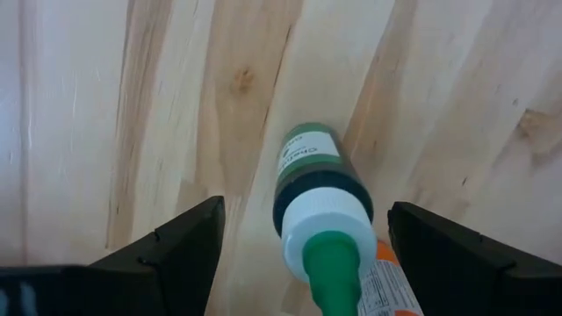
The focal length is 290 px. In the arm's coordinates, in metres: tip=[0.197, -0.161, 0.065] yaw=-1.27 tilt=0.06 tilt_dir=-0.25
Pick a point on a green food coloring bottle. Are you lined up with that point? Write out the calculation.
Green food coloring bottle: pixel (309, 180)
Where the gripper would land: (309, 210)
Offset right in the picture: about -0.002 m
Offset up in the picture: about 0.017 m
Picture right, in the arm's axes = (cos(yaw), sin(yaw)) = (cos(-1.27), sin(-1.27)) = (0.296, -0.955)
Picture up, in the arm's axes = (-sin(yaw), cos(yaw)) = (0.955, 0.296)
Move = offset right * picture right + offset up * picture up = -0.002 * (0.296, -0.955) + 0.017 * (0.955, 0.296) = (0.016, 0.007) m
Target = tip + move = (0.197, -0.161) + (0.016, 0.007) = (0.213, -0.154) m
Length of the move = sqrt(0.016^2 + 0.007^2) = 0.017 m
Lined up (within 0.02 m)? 0.017 < 0.02, so yes
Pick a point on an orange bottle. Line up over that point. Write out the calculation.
Orange bottle: pixel (378, 285)
Where the gripper would land: (309, 210)
Offset right in the picture: about 0.040 m
Offset up in the picture: about -0.055 m
Picture right, in the arm's axes = (cos(yaw), sin(yaw)) = (cos(-1.27), sin(-1.27)) = (0.296, -0.955)
Picture up, in the arm's axes = (-sin(yaw), cos(yaw)) = (0.955, 0.296)
Move = offset right * picture right + offset up * picture up = 0.040 * (0.296, -0.955) + (-0.055) * (0.955, 0.296) = (-0.041, -0.054) m
Target = tip + move = (0.197, -0.161) + (-0.041, -0.054) = (0.156, -0.215) m
Length of the move = sqrt((-0.041)^2 + (-0.054)^2) = 0.068 m
Lined up before the move (within 0.02 m)? 0.068 >= 0.02, so no
